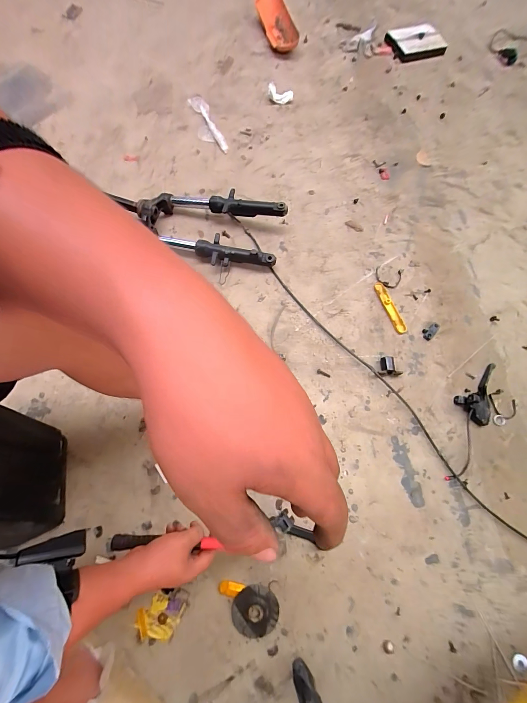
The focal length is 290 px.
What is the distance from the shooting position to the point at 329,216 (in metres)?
0.865

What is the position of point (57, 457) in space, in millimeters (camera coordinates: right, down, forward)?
(-418, 215, 581)

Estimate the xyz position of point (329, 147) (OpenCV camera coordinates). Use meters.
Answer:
(0.220, -0.676, 0.949)

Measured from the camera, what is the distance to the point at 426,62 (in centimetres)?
111.6

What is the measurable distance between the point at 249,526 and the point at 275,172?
1.017 meters

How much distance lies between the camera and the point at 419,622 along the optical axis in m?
0.553

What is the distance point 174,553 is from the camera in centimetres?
40.4

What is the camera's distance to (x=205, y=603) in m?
0.561

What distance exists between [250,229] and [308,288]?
24.4cm

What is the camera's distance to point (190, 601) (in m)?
0.569

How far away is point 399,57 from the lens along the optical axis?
1.107 metres

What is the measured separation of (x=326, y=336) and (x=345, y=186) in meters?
0.520

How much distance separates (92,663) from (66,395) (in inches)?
20.02

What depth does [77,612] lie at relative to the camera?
31.5 centimetres

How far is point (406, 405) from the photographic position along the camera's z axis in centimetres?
68.3

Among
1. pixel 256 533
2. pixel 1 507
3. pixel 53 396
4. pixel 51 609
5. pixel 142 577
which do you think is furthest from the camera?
pixel 53 396

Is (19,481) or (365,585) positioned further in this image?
(365,585)

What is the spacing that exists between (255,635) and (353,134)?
1387 mm

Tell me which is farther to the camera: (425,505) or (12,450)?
(425,505)

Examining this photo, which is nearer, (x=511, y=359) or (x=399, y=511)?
(x=399, y=511)

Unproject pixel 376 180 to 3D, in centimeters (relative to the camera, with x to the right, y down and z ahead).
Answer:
(36.0, -54.5, 91.2)

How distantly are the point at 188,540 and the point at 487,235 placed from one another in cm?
109.5

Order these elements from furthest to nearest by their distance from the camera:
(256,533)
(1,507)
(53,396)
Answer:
(53,396) > (1,507) > (256,533)
